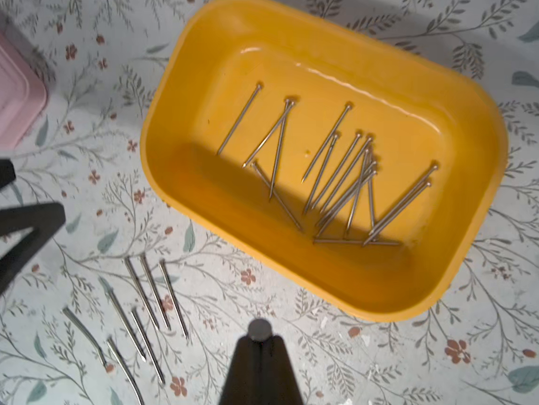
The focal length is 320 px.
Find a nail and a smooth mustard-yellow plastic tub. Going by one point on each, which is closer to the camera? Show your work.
Nail: at (257, 89), depth: about 29.9 cm
Smooth mustard-yellow plastic tub: at (430, 115), depth: about 26.4 cm
Depths: 26.4 < 29.9
Closer to the camera: smooth mustard-yellow plastic tub
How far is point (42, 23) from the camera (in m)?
0.371
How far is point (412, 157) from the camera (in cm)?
26.9
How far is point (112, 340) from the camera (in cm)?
32.9
